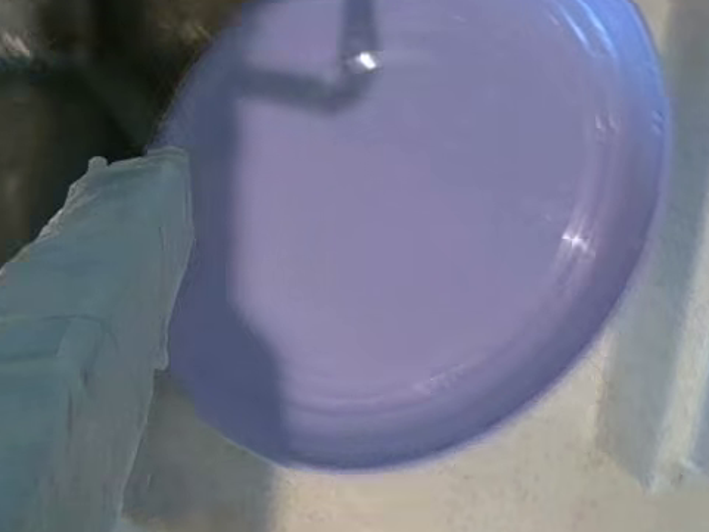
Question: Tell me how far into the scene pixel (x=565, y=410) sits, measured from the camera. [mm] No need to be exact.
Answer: About 424 mm.

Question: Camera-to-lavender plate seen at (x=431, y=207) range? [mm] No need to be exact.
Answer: About 351 mm.

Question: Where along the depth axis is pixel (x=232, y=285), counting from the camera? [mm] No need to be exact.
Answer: About 324 mm.

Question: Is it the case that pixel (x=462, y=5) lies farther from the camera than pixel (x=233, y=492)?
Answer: No.

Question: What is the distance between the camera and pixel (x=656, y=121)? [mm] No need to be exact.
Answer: About 339 mm.

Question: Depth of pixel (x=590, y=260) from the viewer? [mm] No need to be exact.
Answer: About 379 mm.

